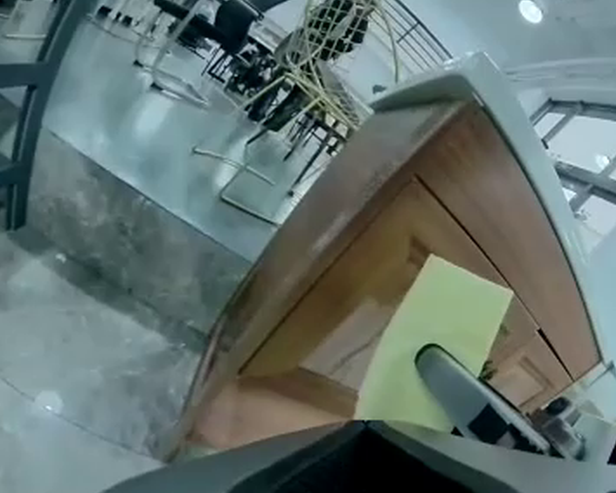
Relative to the camera, is the cabinet @ (356, 257) nearer than the cloth @ (445, 306)? Write 1 for yes and 0 for no.
0
Which is nearest the camera out of the point at (507, 271) and the point at (457, 328)?
the point at (457, 328)
What's the camera's distance to the point at (590, 389) (mm)?
approximately 1051 millimeters
